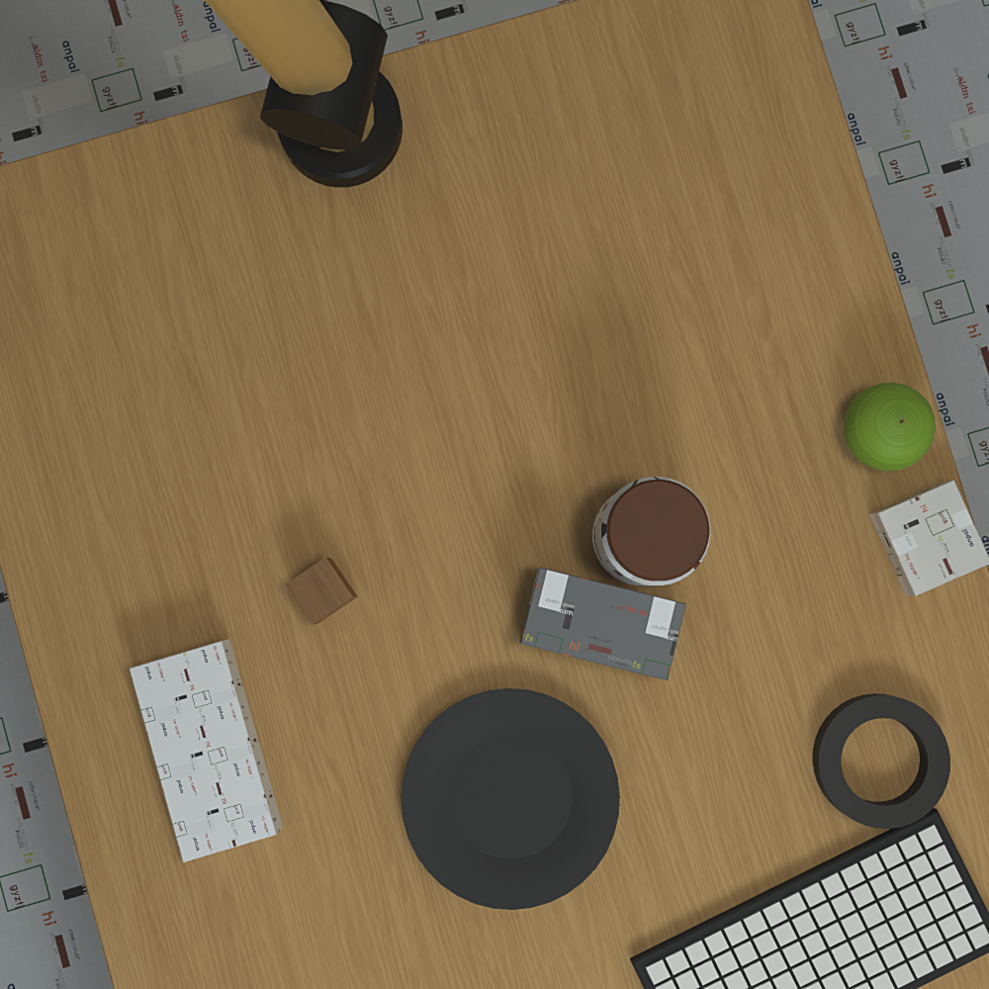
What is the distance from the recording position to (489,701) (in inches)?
48.22

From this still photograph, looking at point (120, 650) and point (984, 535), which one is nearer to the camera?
point (120, 650)

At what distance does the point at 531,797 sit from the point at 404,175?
1.886 feet

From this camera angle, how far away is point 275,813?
47.92 inches

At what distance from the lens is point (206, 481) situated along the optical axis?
4.112 ft

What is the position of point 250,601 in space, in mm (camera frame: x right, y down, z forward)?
(-219, 97, 1246)

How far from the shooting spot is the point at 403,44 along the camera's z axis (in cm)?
224.0

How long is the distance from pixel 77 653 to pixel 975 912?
0.825 meters

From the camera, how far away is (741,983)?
120.6cm

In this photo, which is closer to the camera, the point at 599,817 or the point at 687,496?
the point at 687,496

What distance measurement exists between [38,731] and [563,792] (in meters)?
1.223

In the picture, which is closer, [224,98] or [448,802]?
[448,802]

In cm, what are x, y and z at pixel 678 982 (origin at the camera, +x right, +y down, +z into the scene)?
(16.1, 42.5, 120.6)

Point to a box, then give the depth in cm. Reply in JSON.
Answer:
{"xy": [930, 538], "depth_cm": 121.9}

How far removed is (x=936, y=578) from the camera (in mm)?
1216

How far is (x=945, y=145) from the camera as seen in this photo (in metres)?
2.227

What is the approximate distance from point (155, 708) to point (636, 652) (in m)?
0.418

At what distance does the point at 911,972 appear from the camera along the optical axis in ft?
3.967

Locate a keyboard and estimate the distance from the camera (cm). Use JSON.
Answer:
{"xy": [840, 924], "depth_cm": 121.2}
